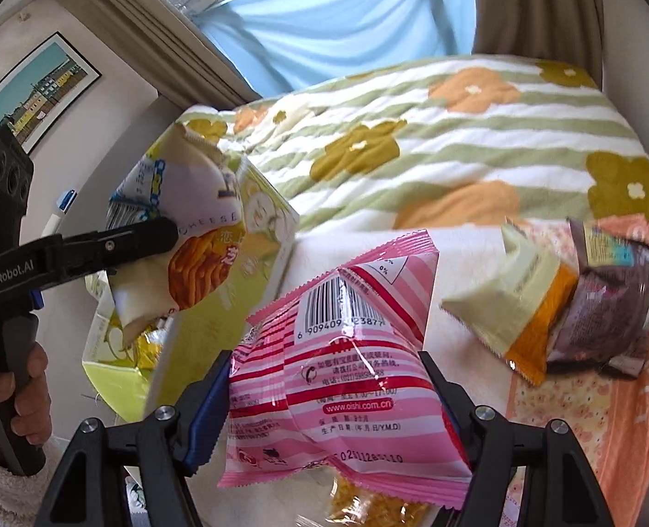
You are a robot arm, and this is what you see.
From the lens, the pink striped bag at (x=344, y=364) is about 8.2 cm away.
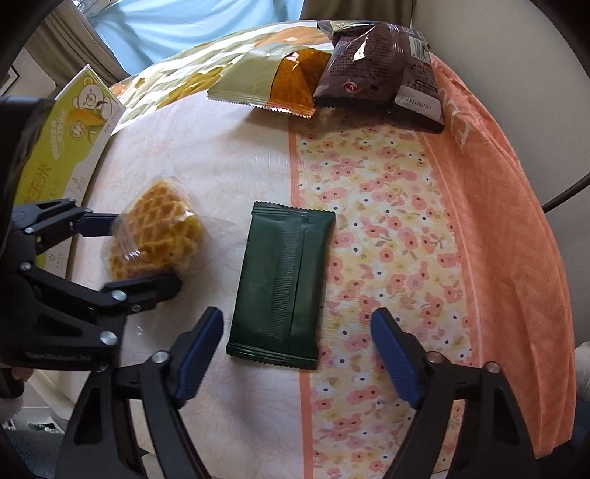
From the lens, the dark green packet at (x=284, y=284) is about 12.6 cm away.
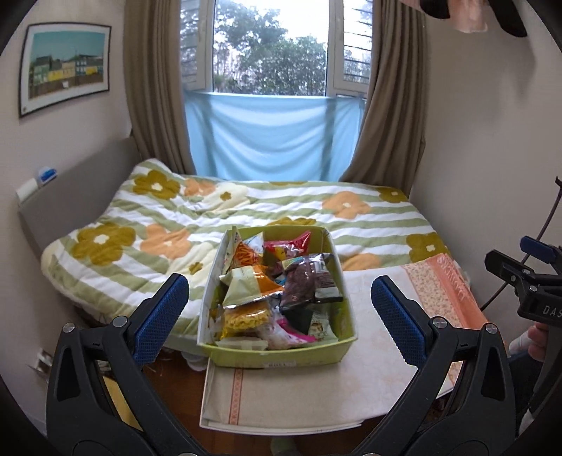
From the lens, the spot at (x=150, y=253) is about 79.1 cm away.
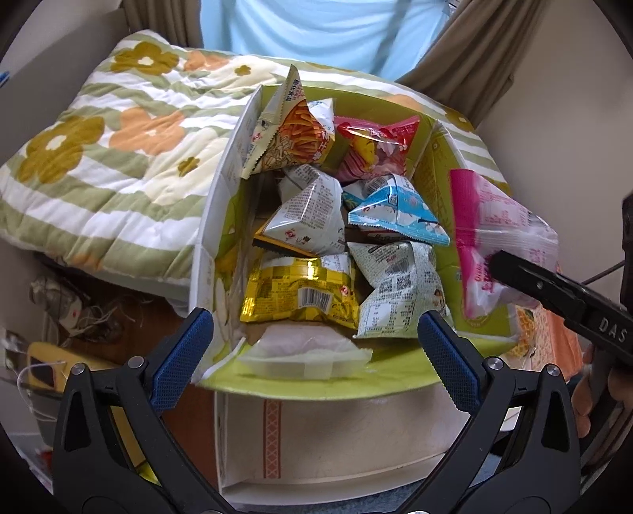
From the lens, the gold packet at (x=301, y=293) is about 21.7 cm away.
